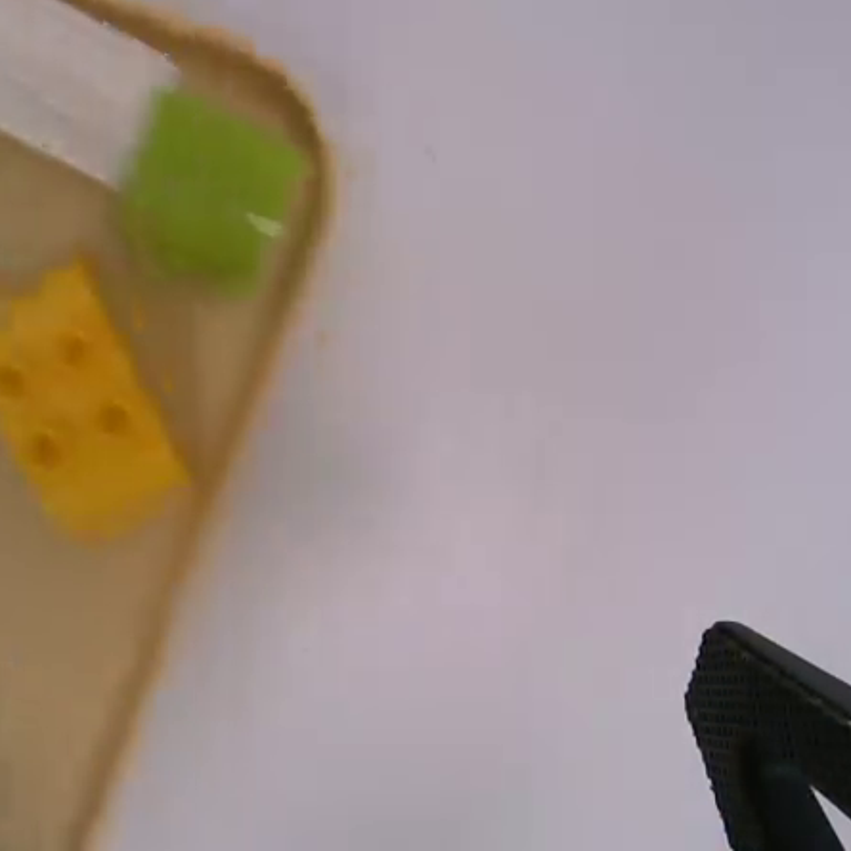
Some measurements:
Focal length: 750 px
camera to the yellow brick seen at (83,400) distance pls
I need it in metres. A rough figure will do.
0.16 m
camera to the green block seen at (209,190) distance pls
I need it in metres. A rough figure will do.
0.16 m
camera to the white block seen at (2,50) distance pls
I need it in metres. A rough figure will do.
0.17 m
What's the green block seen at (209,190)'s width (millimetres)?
35 mm
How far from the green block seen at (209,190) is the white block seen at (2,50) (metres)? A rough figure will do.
0.06 m
